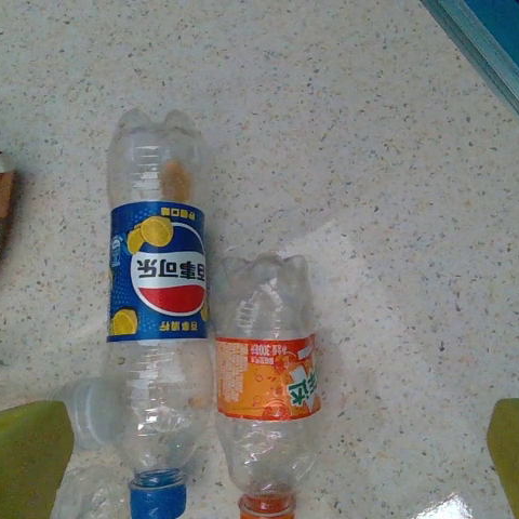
1. Which would be the incorrect pick if the instruction was 'take the one on the left in this view', the orange-label bottle located at (266, 377) or the blue-labelled bottle located at (158, 368)?
the orange-label bottle
2. To put the blue-labelled bottle located at (158, 368) dead centre, is aiming the camera a bit more to the right the correct fix?
no
